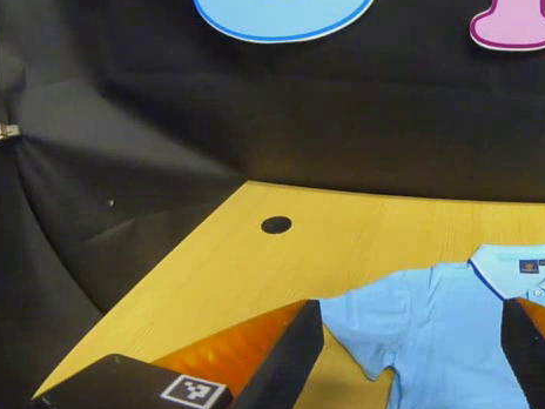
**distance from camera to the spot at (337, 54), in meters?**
It's 0.473 meters away.

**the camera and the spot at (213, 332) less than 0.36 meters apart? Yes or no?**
No

